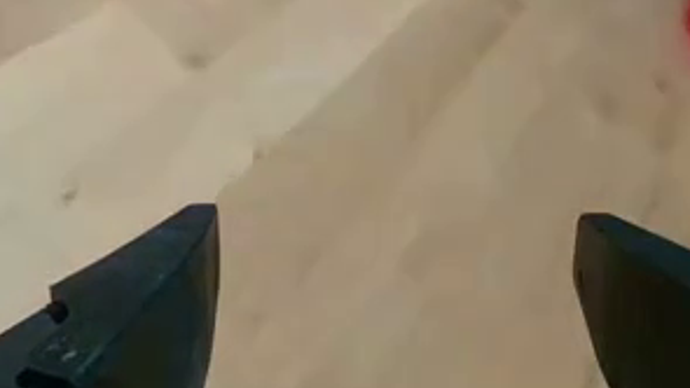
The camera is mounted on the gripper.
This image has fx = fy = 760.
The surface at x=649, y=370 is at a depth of 3.5 inches.
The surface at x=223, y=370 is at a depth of 11.3 inches.
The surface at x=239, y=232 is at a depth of 12.4 inches.
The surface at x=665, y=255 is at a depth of 3.5 inches.
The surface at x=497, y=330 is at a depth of 14.7 inches.
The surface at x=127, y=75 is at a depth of 12.5 inches.
